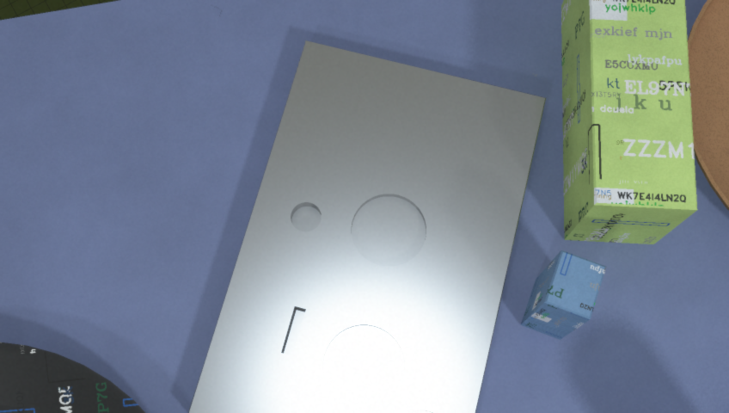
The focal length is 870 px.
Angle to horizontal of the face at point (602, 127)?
roughly 0 deg
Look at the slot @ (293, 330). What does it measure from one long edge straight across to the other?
roughly 0.2 inches
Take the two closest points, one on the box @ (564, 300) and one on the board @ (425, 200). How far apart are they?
roughly 0.5 inches
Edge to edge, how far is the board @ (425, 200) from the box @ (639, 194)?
roughly 0.4 inches
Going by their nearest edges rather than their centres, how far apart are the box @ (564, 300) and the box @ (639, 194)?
roughly 0.9 inches
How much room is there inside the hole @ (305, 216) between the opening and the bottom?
roughly 0.3 inches
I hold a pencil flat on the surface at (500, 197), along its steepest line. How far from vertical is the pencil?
roughly 90 deg
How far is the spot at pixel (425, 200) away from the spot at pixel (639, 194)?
roughly 4.0 inches
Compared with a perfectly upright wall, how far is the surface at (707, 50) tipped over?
roughly 69 deg
